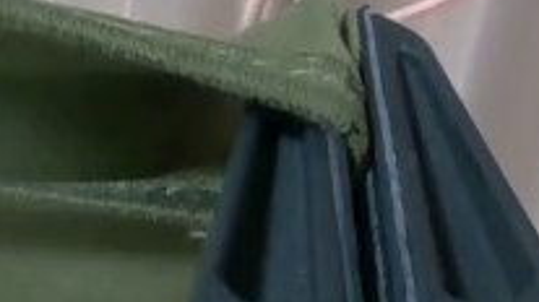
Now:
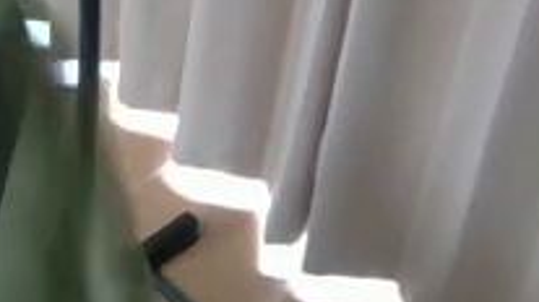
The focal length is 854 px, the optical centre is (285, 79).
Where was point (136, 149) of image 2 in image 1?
hidden
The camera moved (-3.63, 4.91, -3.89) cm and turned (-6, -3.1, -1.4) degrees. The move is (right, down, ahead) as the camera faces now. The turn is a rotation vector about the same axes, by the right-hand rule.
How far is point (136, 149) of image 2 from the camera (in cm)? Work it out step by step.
Match in image 1: hidden, so can't triangulate
Estimated depth ≈ 131.6 cm
